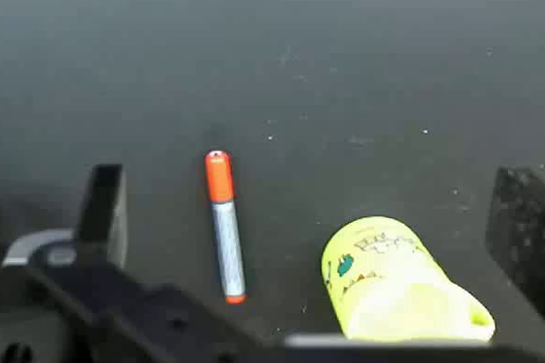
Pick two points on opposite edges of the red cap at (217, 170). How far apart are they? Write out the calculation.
Real size ≈ 4.1 cm
Endpoints: (216, 150), (221, 202)
Size in the image = √((221 − 216)² + (202 − 150)²) = 52 px
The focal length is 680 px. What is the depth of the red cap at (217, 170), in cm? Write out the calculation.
Depth = focal length × real size / size in the image = 680 × 4.1 / 52 = 53.6 cm
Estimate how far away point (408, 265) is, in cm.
48.1
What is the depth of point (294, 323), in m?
0.584
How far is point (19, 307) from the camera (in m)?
0.111
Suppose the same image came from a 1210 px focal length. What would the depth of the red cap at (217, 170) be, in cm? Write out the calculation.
Depth = focal length × real size / size in the image = 1210 × 4.1 / 52 = 95.4 cm
